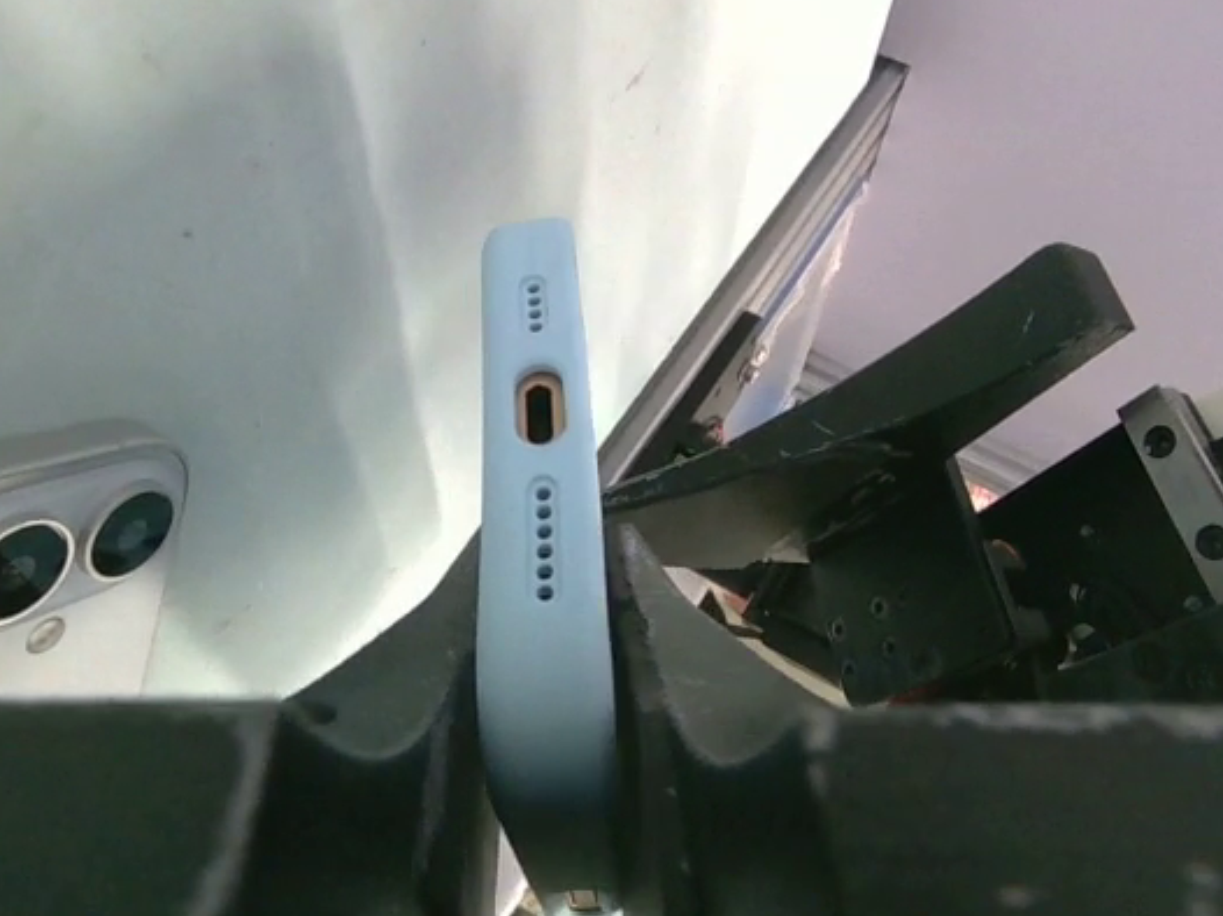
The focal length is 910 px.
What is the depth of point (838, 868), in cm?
3.3
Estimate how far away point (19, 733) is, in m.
0.03
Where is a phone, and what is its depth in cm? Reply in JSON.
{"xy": [547, 712], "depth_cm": 9.0}
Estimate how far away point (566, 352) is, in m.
0.12
